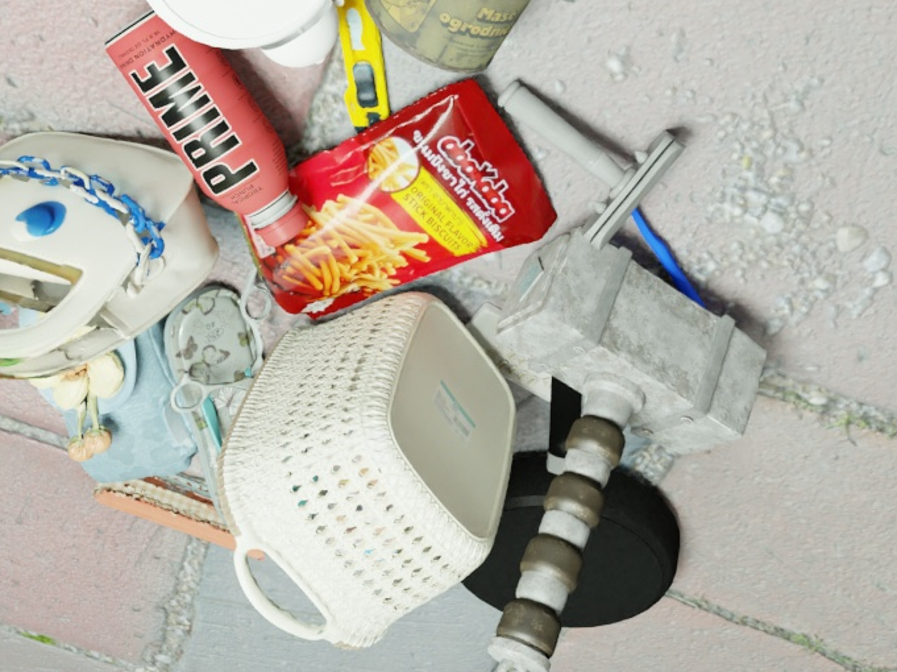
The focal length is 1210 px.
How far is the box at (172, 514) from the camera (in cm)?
110.1
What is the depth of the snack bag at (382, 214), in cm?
85.8
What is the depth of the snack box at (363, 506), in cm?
105.3
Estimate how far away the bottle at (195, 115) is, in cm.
80.9
